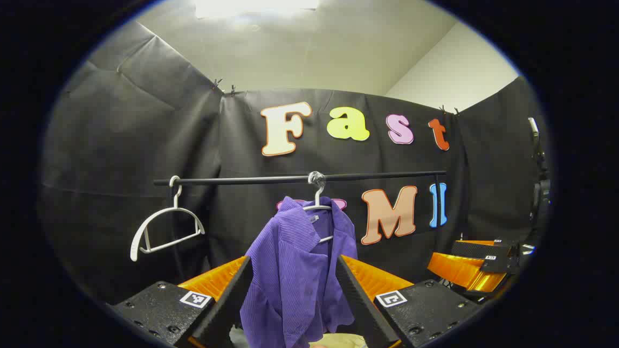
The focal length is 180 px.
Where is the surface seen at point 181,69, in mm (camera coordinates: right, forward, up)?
(-520, 436, 514)

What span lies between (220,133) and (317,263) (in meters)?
0.807

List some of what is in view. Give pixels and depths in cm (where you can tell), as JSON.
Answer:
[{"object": "white hanger", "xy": [319, 203]}, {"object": "black rail", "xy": [300, 179], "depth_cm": 38.8}, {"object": "purple shirt", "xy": [295, 272], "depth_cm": 24.7}]

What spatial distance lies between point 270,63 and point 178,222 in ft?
6.461

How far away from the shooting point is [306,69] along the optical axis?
1.682 m

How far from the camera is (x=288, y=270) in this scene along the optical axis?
0.244 m

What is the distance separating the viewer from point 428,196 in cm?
76.2

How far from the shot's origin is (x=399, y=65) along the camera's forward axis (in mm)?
1445

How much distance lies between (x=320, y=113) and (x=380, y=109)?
14.70 inches

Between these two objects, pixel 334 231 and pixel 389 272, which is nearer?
pixel 334 231

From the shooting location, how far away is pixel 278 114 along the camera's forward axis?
83.1cm

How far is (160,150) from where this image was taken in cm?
40.1

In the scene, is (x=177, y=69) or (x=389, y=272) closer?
(x=177, y=69)

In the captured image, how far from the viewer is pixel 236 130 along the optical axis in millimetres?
809

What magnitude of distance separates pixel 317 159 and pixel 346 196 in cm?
23.0

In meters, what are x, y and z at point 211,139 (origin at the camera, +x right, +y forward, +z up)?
(-0.461, 0.705, 0.192)

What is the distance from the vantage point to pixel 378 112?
889 mm

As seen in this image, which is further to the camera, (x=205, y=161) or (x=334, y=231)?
(x=205, y=161)
